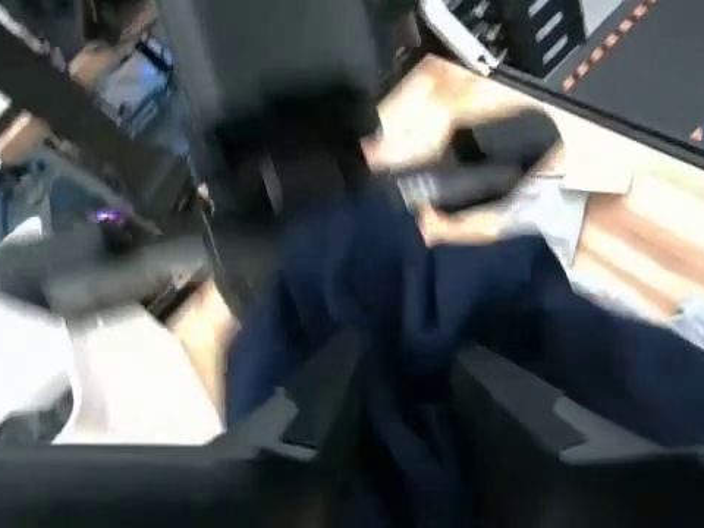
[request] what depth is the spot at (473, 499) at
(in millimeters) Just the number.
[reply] 83
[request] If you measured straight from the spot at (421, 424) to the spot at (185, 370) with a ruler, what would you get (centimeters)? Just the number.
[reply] 48.6
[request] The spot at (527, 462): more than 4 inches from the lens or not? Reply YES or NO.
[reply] NO
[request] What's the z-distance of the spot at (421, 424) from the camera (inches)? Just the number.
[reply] 3.9
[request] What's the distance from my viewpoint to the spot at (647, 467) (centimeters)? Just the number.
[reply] 4.1
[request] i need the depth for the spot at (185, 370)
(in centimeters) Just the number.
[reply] 53.2
